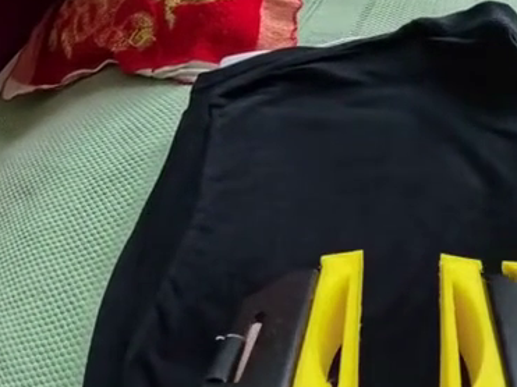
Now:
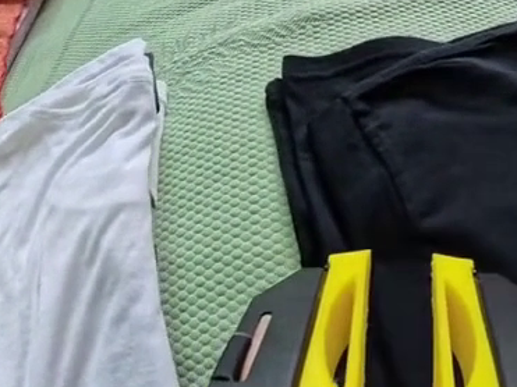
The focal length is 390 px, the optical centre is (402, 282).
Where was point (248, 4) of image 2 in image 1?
out of view
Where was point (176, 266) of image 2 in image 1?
out of view
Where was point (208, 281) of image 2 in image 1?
out of view
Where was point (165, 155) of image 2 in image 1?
hidden
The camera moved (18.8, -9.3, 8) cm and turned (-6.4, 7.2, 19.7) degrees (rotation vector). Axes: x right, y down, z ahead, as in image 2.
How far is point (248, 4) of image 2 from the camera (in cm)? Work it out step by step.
Same point in image 1: out of view, so can't triangulate
Depth by eye ~ 32.1 cm
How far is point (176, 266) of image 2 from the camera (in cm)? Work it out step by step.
Same point in image 1: out of view, so can't triangulate
Depth by eye ~ 23.7 cm
